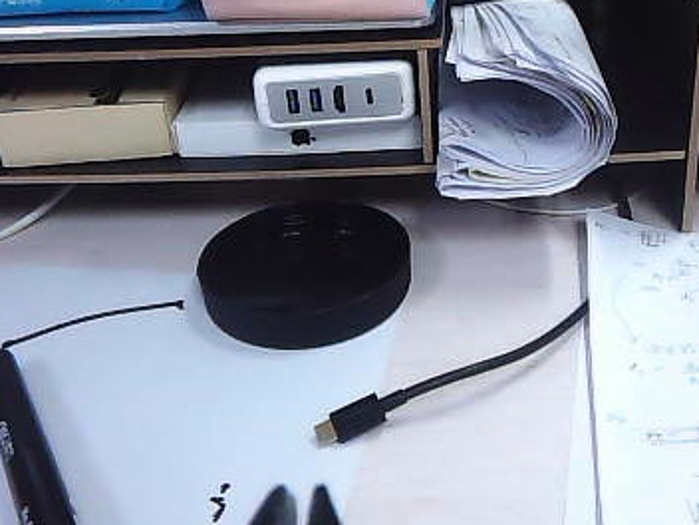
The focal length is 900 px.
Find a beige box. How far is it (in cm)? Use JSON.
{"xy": [82, 120], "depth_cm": 45.4}
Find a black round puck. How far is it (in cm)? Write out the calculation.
Pixel: (300, 271)
Edges: (197, 276), (410, 276)
Size in the image = 410 - 197 = 213 px
Physical size ≈ 9.7 cm
Distance from the camera = focal length × physical size / size in the image = 900 × 9.7 / 213 = 41.0 cm
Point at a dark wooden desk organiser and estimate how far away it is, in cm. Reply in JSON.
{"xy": [680, 52], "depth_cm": 44.3}
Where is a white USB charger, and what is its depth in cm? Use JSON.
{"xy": [336, 94], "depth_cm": 43.2}
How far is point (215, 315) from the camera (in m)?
0.403
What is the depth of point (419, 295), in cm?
41.7
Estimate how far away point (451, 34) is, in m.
0.445
